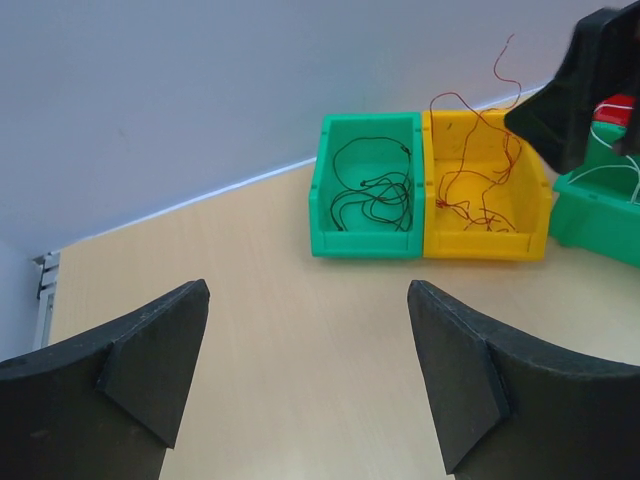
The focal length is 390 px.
Does the surface at x=129, y=326 fall at a range of less than 20 cm from the camera? Answer yes or no.
Yes
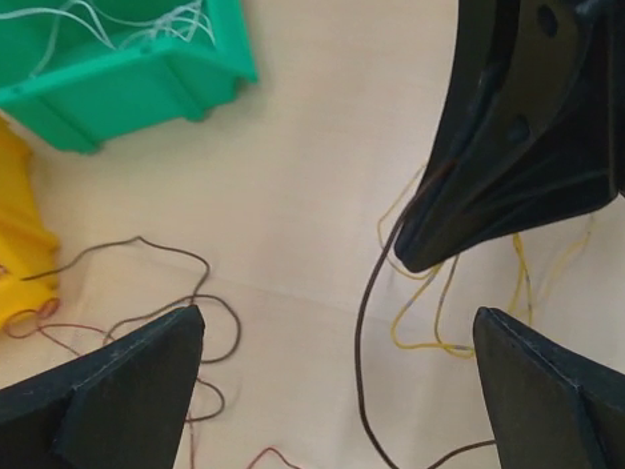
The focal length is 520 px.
Does the surface at x=61, y=420 fall at a range of less than 5 cm from the camera? Answer yes or no.
No
